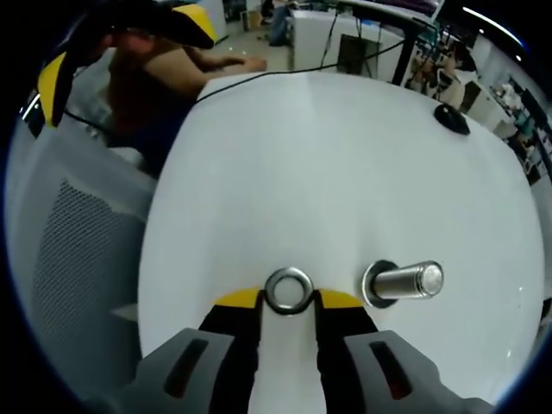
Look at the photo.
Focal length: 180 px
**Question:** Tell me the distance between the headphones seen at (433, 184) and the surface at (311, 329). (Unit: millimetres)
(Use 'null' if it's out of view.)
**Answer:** null

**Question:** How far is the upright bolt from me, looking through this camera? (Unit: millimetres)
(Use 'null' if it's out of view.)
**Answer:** 74

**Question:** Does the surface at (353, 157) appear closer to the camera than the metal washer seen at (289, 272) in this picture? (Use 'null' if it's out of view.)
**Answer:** no

